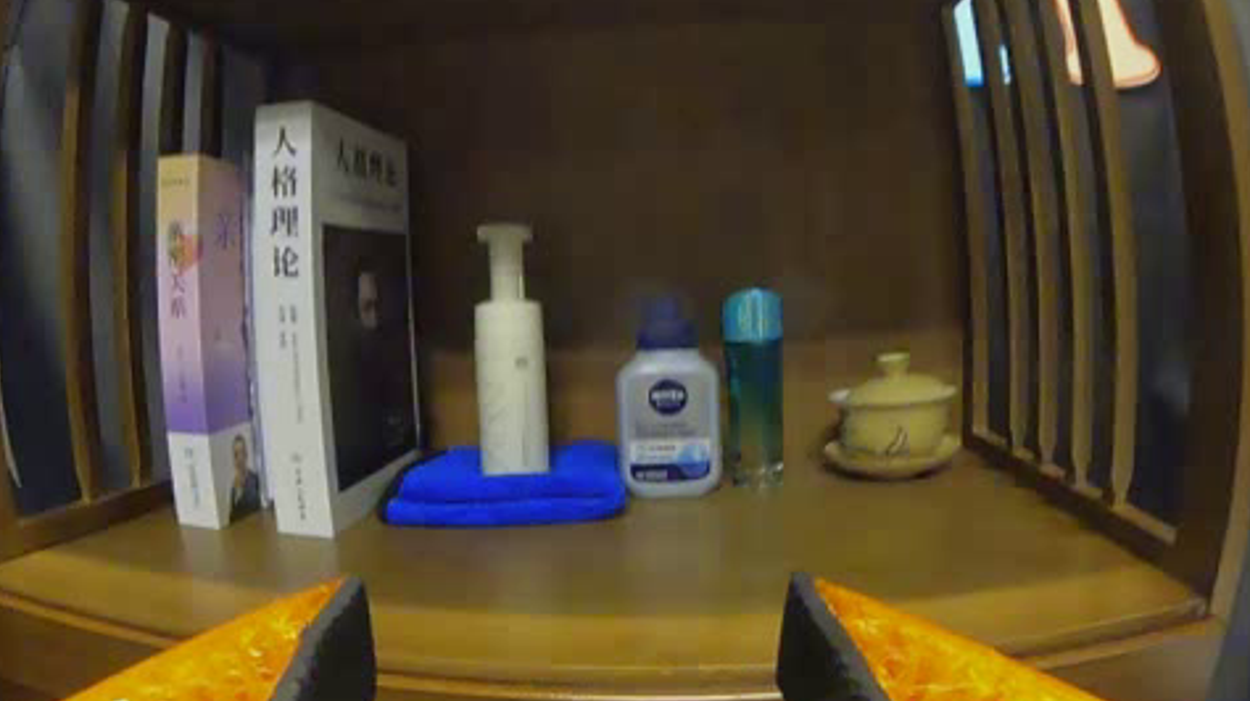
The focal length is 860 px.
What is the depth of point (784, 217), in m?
0.613
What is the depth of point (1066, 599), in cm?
28.2
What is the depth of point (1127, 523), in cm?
32.0
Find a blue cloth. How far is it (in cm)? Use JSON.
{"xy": [449, 494], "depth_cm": 46.4}
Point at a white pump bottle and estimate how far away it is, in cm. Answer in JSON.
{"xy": [507, 314], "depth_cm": 52.8}
